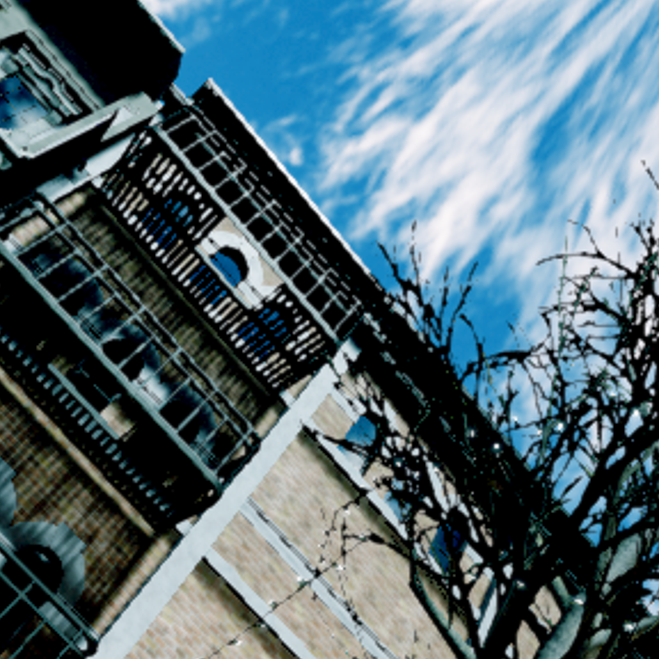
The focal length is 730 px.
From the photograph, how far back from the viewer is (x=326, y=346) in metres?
8.71

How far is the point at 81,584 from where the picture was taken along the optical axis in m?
6.56

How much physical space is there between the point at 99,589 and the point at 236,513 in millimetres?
1986

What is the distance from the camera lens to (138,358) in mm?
8408

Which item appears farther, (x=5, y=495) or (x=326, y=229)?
(x=326, y=229)

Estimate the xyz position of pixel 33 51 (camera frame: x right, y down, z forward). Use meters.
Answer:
(-3.70, -3.38, 9.26)

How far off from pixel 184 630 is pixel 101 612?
0.95 meters

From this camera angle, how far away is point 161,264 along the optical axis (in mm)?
9154

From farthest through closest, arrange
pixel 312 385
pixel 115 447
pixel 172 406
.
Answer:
pixel 312 385 → pixel 172 406 → pixel 115 447

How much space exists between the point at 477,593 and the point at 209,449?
467 cm

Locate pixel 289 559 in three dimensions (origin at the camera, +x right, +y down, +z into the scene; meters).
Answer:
(-0.48, 2.74, 8.41)

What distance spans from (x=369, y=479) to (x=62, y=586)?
15.4 ft

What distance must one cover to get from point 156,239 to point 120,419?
2.40 m

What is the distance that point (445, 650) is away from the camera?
371 inches

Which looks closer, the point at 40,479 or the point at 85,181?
the point at 40,479

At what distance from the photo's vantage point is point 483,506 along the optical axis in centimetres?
1137

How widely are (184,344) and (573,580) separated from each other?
288 inches

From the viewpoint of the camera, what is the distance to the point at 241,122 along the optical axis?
11.0 meters

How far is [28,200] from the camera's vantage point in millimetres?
6643

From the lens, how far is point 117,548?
23.1 feet

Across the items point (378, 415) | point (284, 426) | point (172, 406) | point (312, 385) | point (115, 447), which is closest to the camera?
point (115, 447)

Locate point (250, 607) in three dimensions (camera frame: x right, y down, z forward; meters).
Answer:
(-0.87, 3.08, 7.68)

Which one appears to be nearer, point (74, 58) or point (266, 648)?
point (266, 648)
